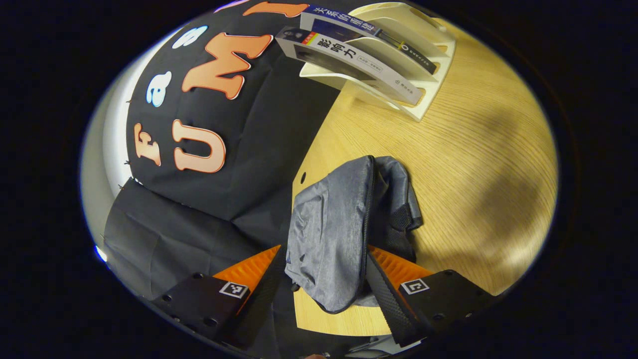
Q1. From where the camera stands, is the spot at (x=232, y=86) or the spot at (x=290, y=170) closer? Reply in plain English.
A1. The spot at (x=232, y=86), by the look of it.

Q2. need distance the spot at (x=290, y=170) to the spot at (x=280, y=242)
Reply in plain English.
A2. It comes to 550 millimeters.

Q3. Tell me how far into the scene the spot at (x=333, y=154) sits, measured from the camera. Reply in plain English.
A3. I'd estimate 462 millimeters.

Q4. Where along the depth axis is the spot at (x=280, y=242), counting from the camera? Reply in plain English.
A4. It's roughly 970 millimeters from the lens.

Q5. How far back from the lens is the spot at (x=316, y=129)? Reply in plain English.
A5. Close to 704 millimeters.

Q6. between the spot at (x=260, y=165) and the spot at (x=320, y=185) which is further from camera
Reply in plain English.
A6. The spot at (x=260, y=165) is the farther one.

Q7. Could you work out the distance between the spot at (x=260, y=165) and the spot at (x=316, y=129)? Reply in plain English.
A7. I'd say 342 millimeters.

